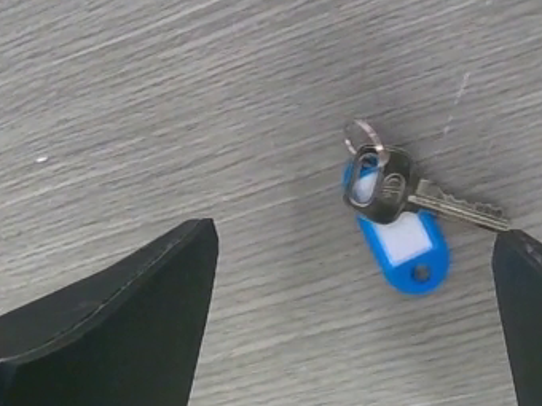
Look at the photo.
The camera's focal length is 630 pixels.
Distance, the blue-tagged key at 404,239 to pixel 50,75 in meters?
0.143

Distance, pixel 268,158 to pixel 316,319 in meters?
0.056

Distance, pixel 502,257 to pixel 129,220 in meters?
0.138

Distance, pixel 18,317 to pixel 295,300 in meters?
0.124

